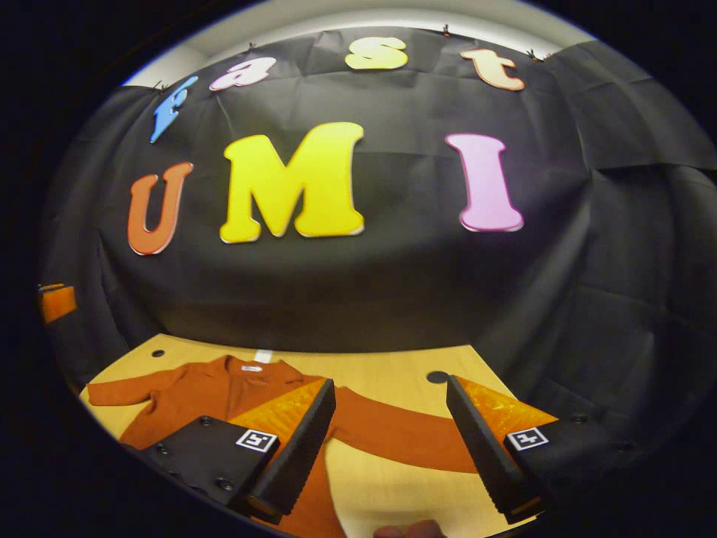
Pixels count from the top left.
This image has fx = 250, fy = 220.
Query: What's the camera depth reading for the smooth wooden table at (390, 381)?
A) 135.1 centimeters
B) 81.9 centimeters
C) 49.7 centimeters
Result: C) 49.7 centimeters
Query: Depth to the spot at pixel (398, 189), please.
A) 83.9 centimeters
B) 50.3 centimeters
Result: B) 50.3 centimeters
Query: Are the camera and the spot at pixel (391, 232) separated by more than 30 centimeters?
A) Yes
B) No
Result: A) Yes
Query: Determine the distance from the smooth wooden table at (390, 381) to the spot at pixel (398, 189).
A) 102.8 centimeters
B) 24.1 centimeters
C) 49.7 centimeters
D) 11.6 centimeters
Result: C) 49.7 centimeters
Query: what is distance of the spot at pixel (476, 291) to the camera
A) 122.1 centimeters
B) 82.6 centimeters
C) 55.9 centimeters
Result: C) 55.9 centimeters
Query: So how far away from us is the spot at pixel (310, 285) in this picture?
A) 108.2 centimeters
B) 55.3 centimeters
Result: B) 55.3 centimeters
